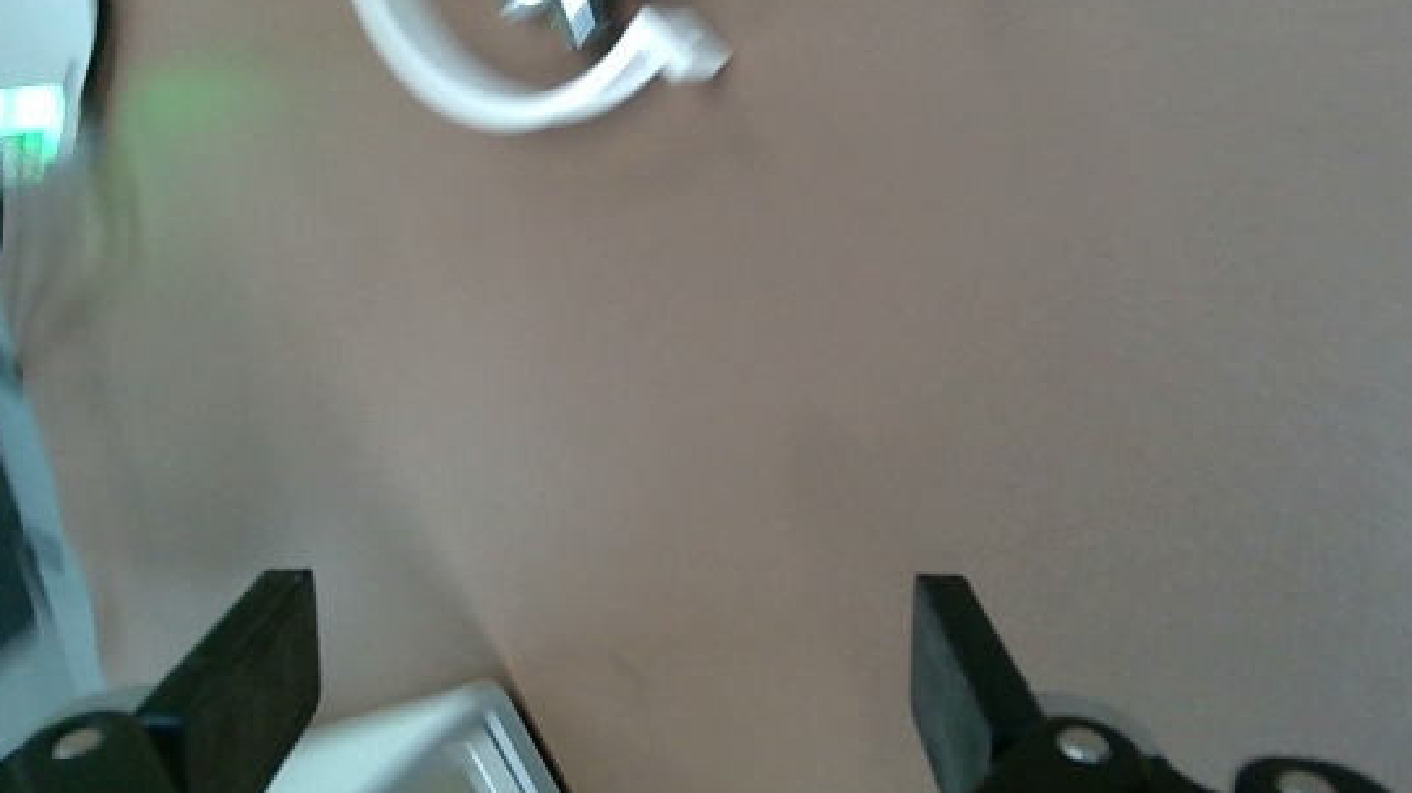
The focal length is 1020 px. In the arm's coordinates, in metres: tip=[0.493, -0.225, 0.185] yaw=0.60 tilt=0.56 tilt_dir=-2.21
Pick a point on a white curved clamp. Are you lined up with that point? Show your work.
White curved clamp: at (666, 43)
Where the gripper would land: (950, 306)
Offset right in the picture ≈ -0.091 m
Offset up in the picture ≈ 0.082 m
Picture right, in the arm's axes = (cos(yaw), sin(yaw)) = (cos(0.60), sin(0.60)) = (0.825, 0.565)
Picture up, in the arm's axes = (-sin(yaw), cos(yaw)) = (-0.565, 0.825)
Move = offset right · picture right + offset up · picture up = -0.091 · (0.825, 0.565) + 0.082 · (-0.565, 0.825) = (-0.121, 0.016) m
New position = tip + move = (0.493, -0.225) + (-0.121, 0.016) = (0.372, -0.209) m
Distance to move = √((-0.121)² + 0.016²) = 0.122 m
Lined up (within 0.02 m)? 0.122 ≥ 0.02, so no
